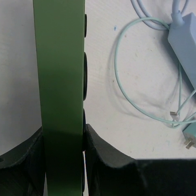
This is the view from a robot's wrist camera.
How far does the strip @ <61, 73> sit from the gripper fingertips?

6.9 centimetres

